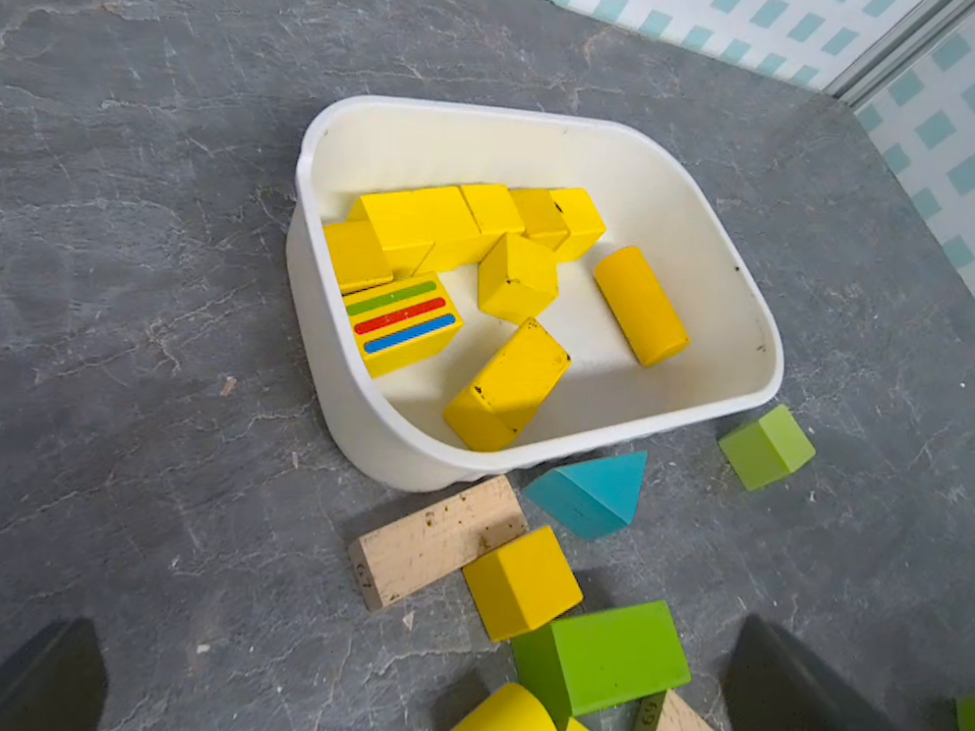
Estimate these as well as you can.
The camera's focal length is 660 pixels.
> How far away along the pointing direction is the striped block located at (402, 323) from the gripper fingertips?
around 7 in
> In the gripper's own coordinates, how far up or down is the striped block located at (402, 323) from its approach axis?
2 in down
